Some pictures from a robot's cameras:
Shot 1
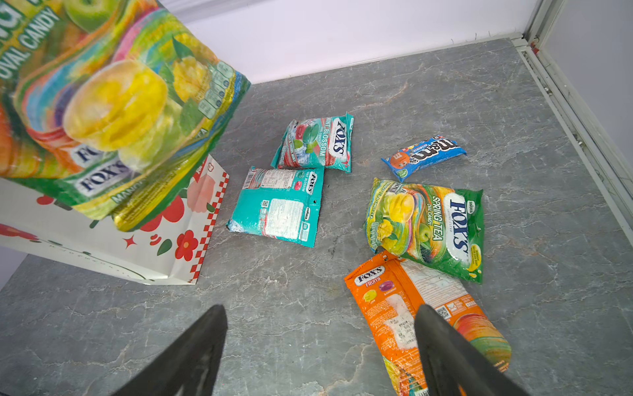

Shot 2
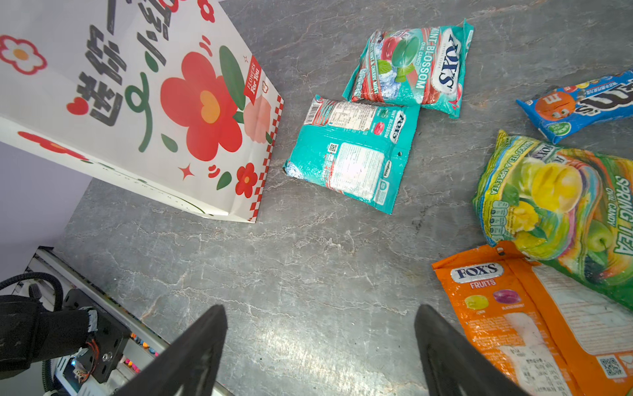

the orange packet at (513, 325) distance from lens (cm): 17.9
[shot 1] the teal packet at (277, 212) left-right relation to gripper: left
